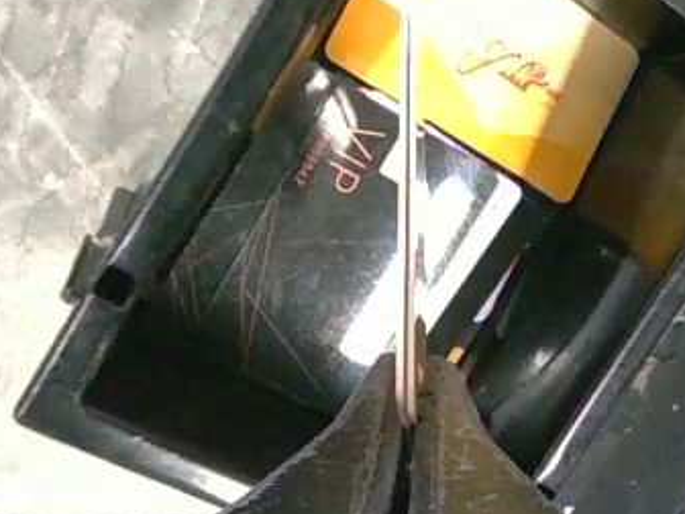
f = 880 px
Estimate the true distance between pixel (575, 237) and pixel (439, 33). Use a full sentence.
Measured in 3D, the distance from pixel (575, 237) to pixel (439, 33) is 0.07 m.
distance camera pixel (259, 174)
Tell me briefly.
Measured from the camera, pixel (259, 174) is 0.24 m away.
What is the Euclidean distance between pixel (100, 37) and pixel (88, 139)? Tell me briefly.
The 3D distance between pixel (100, 37) and pixel (88, 139) comes to 0.03 m.
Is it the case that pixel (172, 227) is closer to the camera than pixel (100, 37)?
yes
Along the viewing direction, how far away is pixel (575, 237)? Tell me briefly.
The photo places pixel (575, 237) at a depth of 0.26 m.
